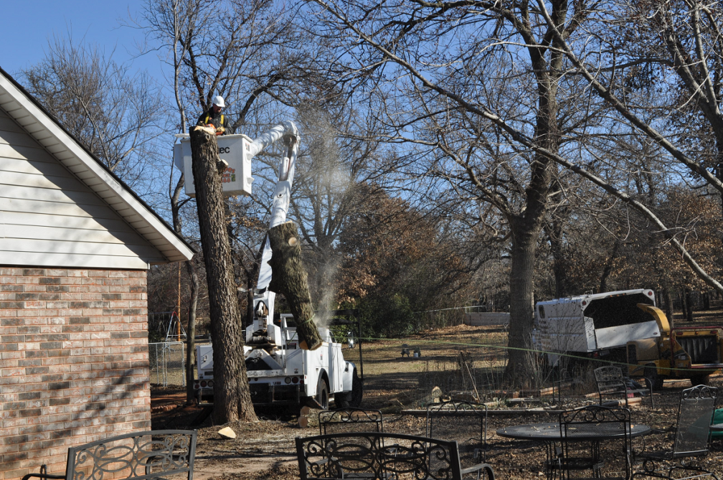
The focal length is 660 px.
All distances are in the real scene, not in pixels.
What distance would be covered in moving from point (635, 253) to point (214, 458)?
48.9 feet

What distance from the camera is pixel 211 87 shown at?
18329mm

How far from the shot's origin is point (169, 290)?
44.1 metres

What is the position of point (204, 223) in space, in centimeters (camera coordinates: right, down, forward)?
(-298, -31, 1256)

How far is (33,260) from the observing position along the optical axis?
26.1 feet

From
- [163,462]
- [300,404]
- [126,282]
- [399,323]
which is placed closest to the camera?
[163,462]

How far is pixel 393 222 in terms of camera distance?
15.0 meters

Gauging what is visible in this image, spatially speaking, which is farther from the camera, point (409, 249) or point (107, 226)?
point (409, 249)

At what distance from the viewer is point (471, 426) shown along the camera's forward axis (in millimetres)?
7466

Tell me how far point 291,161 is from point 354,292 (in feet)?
61.0

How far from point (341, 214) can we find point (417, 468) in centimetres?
1863

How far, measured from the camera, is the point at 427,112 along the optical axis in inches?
417

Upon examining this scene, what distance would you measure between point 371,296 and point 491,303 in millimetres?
8740

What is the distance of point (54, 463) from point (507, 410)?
22.8ft

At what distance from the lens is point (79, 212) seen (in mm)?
8321

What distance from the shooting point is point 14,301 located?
7816 millimetres

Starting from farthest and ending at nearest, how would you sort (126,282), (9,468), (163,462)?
(126,282) > (9,468) > (163,462)

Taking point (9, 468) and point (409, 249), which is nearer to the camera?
point (9, 468)

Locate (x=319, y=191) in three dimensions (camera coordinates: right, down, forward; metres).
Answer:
(-1.41, -1.61, 22.15)

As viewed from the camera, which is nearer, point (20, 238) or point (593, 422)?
point (593, 422)

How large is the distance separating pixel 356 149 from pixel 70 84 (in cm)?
1239

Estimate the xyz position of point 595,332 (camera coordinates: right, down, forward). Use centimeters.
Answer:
(610, 241, 1715)

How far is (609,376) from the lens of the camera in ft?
36.9
